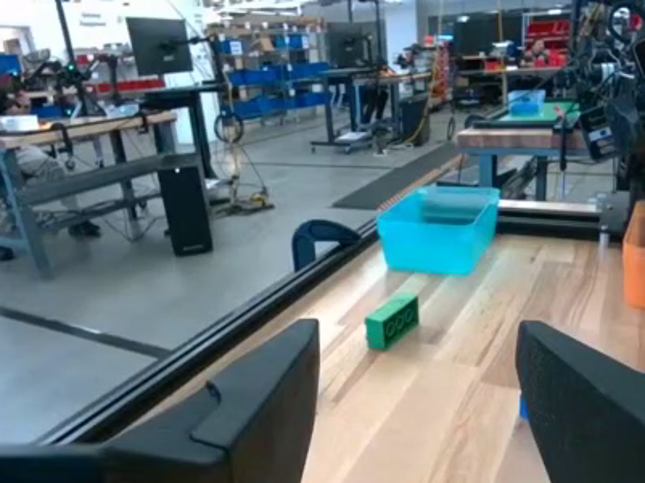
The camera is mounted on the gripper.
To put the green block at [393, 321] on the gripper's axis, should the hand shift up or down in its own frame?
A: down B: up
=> A: down
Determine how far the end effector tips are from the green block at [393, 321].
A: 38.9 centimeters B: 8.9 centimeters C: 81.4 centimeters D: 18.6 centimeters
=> A: 38.9 centimeters
